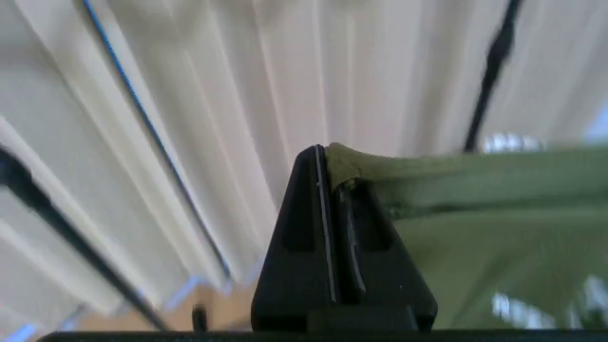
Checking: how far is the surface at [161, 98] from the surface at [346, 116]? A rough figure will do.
Straight line: 0.44 metres.
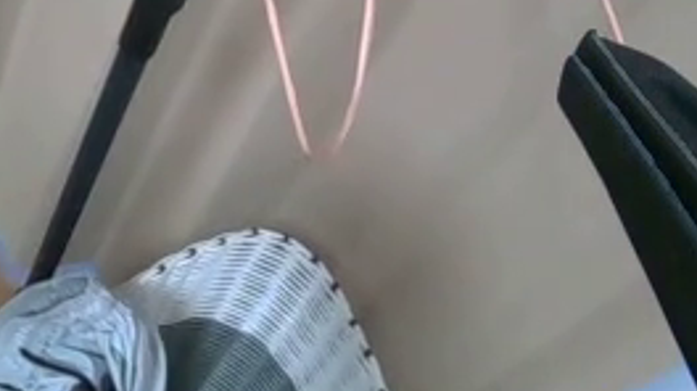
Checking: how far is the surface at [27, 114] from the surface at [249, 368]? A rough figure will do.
Straight line: 0.39 metres.
